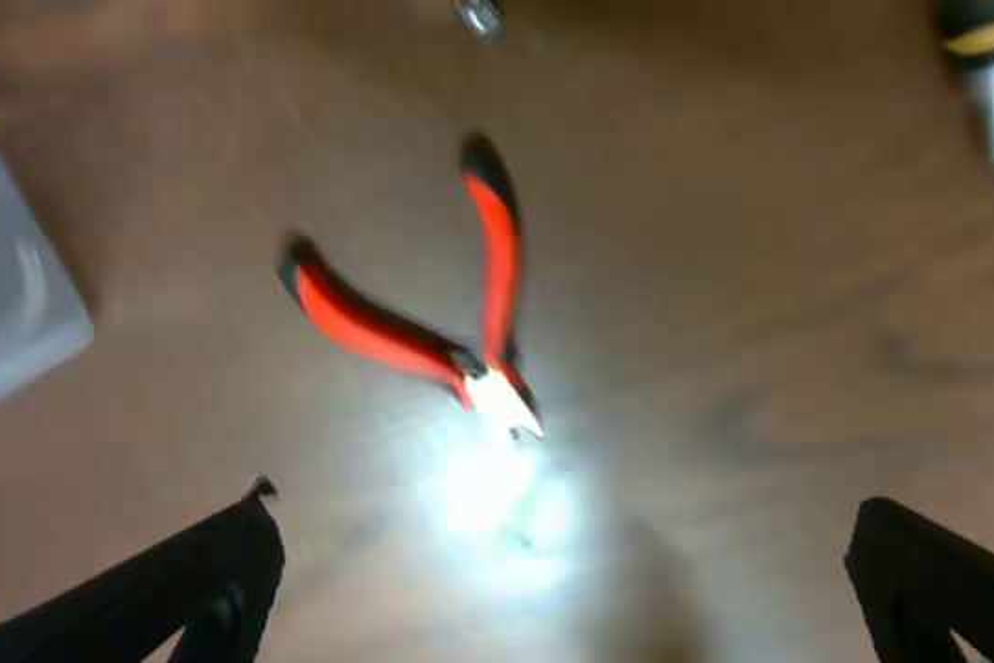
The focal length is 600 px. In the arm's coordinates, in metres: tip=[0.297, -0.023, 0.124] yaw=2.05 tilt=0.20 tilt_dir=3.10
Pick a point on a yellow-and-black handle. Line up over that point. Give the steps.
Yellow-and-black handle: pixel (993, 45)
Going straight down, the gripper lands at: (526, 329)
Error right in the image ~ 0.150 m
Error up in the image ~ 0.098 m
Image right, in the arm's axes = (cos(yaw), sin(yaw)) = (cos(2.05), sin(2.05)) = (-0.461, 0.887)
Image up, in the arm's axes = (-sin(yaw), cos(yaw)) = (-0.887, -0.461)
Move = error right * image right + error up * image up = 0.150 * (-0.461, 0.887) + 0.098 * (-0.887, -0.461) = (-0.156, 0.088) m
New position = tip + move = (0.297, -0.023) + (-0.156, 0.088) = (0.141, 0.065) m
Length of the move = sqrt((-0.156)**2 + 0.088**2) = 0.179 m
Lined up to begin with (within 0.02 m)? 0.179 >= 0.02, so no
